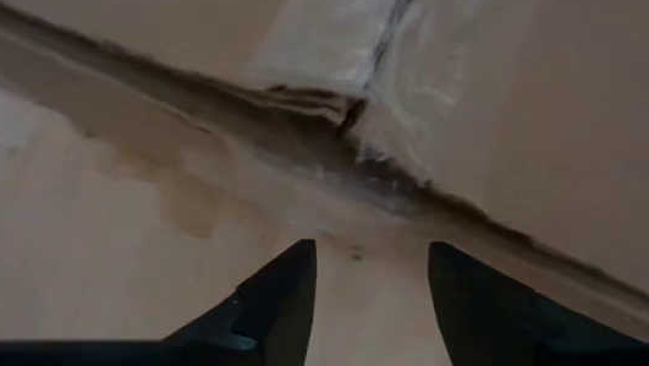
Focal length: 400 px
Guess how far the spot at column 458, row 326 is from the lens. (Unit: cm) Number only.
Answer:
8.5
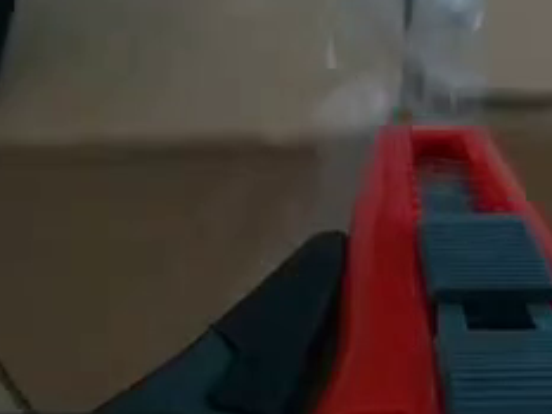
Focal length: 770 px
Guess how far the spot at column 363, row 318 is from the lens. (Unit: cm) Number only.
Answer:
7.8
